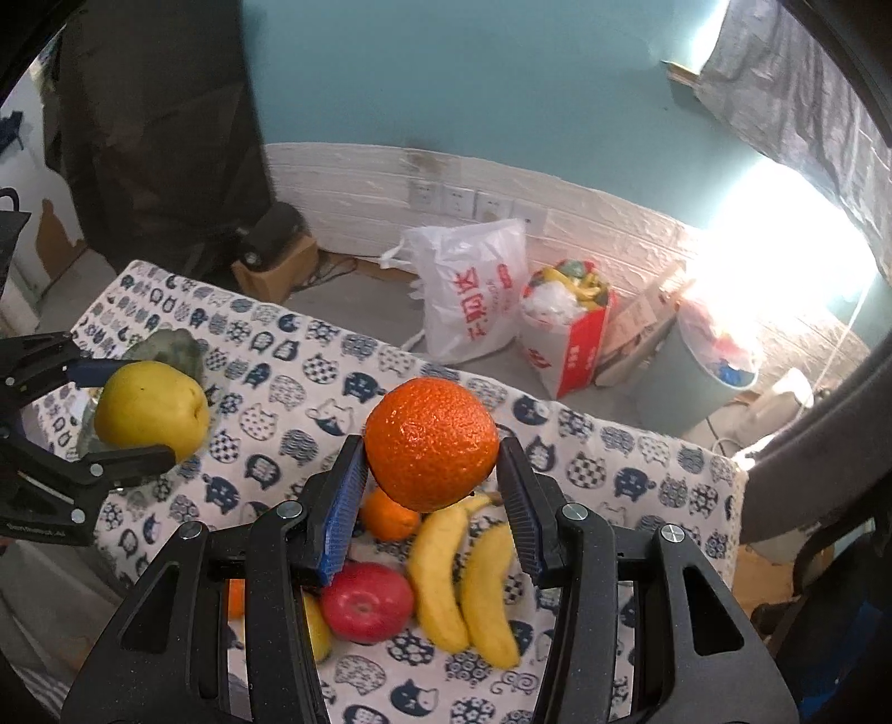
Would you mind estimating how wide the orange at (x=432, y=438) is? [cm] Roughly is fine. 4
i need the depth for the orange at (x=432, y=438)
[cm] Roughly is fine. 10
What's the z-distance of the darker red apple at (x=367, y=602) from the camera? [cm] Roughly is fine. 20
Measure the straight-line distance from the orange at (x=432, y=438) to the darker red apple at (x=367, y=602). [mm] 187
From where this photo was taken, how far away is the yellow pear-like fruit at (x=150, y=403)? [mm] 130
